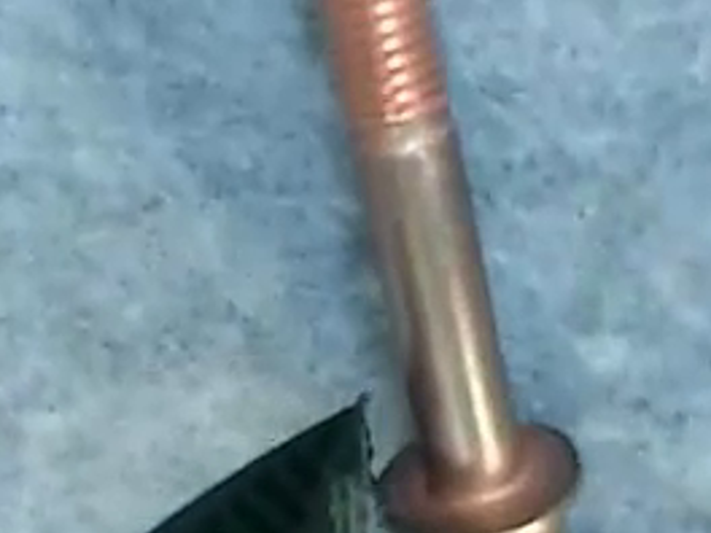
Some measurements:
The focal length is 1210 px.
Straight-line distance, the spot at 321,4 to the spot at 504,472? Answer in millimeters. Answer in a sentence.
The distance of the spot at 321,4 from the spot at 504,472 is about 48 mm.
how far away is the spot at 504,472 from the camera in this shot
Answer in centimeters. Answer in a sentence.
The spot at 504,472 appears at a camera distance of 11.7 cm.
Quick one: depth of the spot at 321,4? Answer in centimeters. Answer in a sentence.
Seen from the camera, the spot at 321,4 lies at a depth of 10.4 cm.
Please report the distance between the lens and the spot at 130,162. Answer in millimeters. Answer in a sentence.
In this image, the depth of the spot at 130,162 is roughly 121 mm.
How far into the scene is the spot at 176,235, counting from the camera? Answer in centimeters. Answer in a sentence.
The z-distance from the camera to the spot at 176,235 is 12.4 cm.
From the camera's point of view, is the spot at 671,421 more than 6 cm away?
Yes
